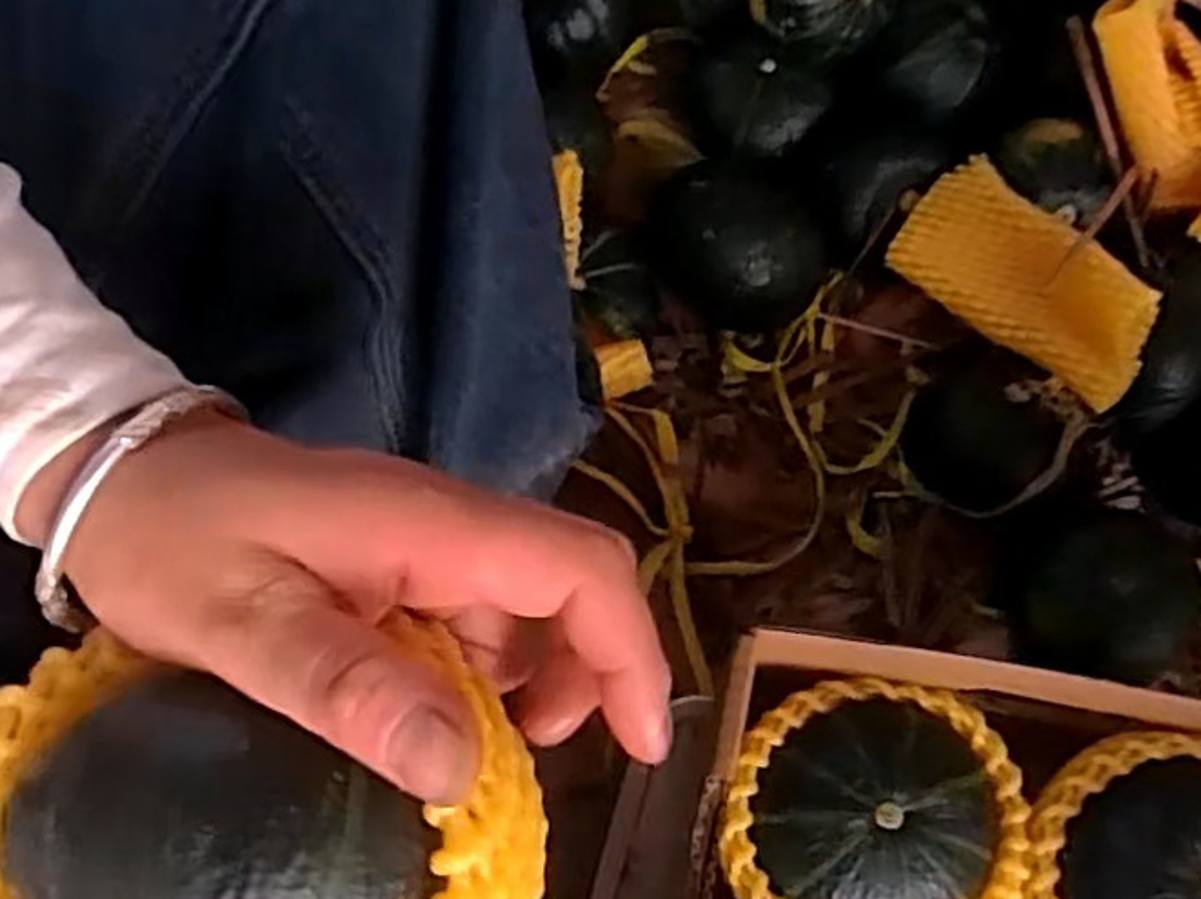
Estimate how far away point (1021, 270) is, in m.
0.53
